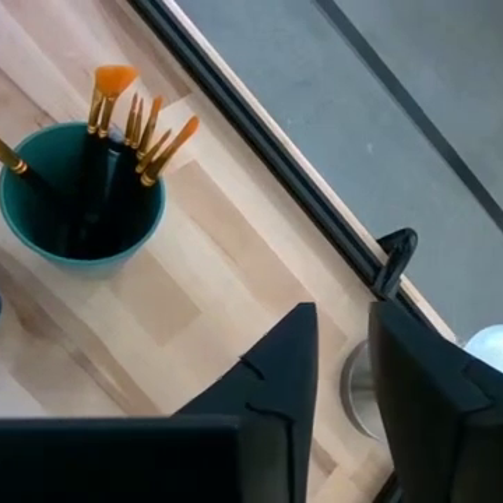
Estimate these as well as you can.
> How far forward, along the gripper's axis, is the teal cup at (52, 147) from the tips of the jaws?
17.4 cm.
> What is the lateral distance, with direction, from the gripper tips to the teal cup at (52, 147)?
Left: 16.2 cm.
